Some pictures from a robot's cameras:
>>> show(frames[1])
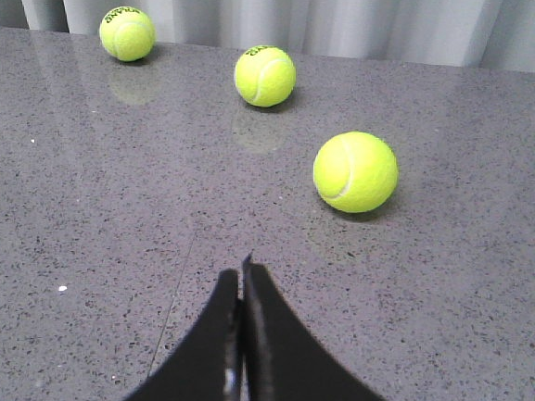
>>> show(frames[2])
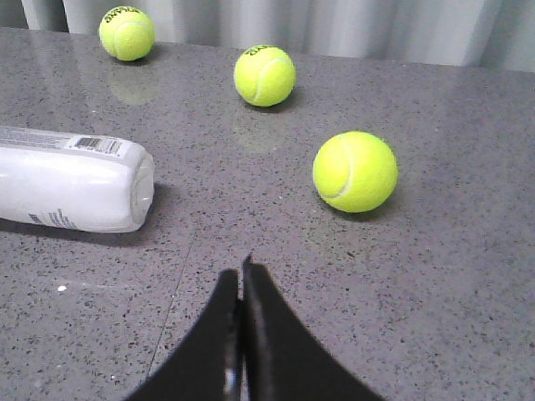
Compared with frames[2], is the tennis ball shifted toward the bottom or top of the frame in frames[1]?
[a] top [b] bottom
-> b
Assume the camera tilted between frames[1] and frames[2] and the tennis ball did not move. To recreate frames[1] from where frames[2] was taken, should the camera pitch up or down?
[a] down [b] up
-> b
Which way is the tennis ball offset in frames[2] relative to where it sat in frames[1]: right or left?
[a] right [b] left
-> b
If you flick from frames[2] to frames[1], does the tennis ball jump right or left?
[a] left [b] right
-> b
